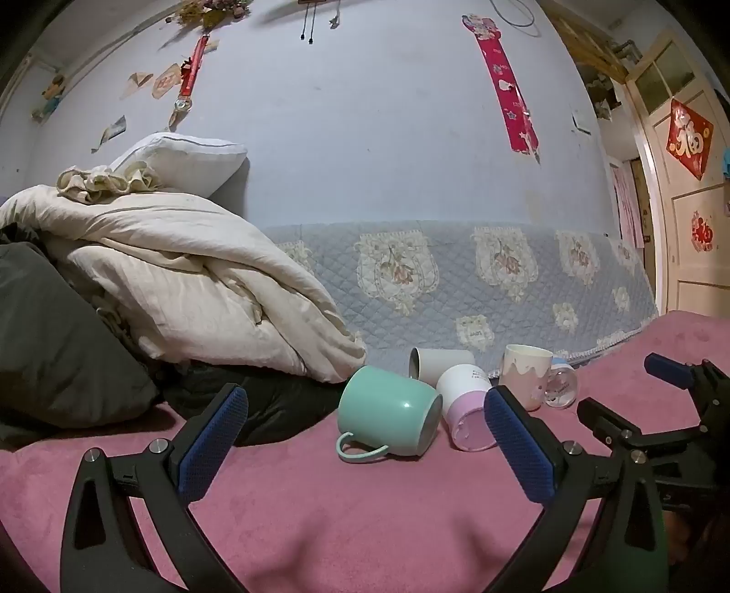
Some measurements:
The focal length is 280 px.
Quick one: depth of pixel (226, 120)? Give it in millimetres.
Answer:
About 689 millimetres
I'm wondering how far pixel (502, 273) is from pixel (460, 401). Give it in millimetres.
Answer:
About 464 millimetres
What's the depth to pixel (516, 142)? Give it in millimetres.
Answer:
About 715 millimetres
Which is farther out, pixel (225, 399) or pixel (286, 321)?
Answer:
Pixel (286, 321)
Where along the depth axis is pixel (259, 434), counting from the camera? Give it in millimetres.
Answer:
About 295 millimetres
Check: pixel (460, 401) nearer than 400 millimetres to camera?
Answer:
Yes
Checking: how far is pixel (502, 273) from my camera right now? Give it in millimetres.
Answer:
About 641 millimetres
